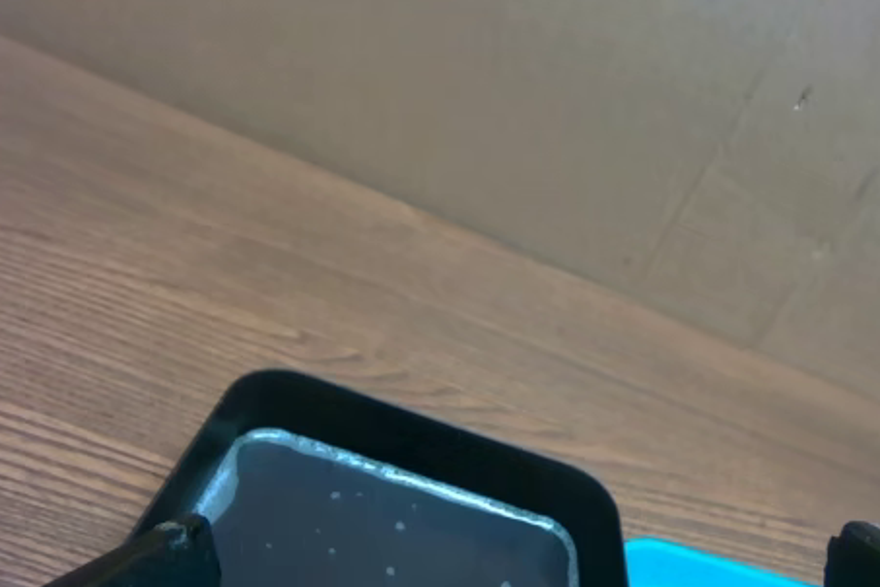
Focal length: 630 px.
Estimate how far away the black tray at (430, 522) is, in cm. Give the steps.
True span: about 19.6 cm
Opposite edges: (138, 522), (618, 522)
Apparent span = 618 - 138 = 480 px
Depth = focal length * true span / apparent span = 630 * 19.6 / 480 = 25.7 cm
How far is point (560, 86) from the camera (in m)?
0.553
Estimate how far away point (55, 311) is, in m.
0.314
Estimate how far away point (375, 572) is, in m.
0.262
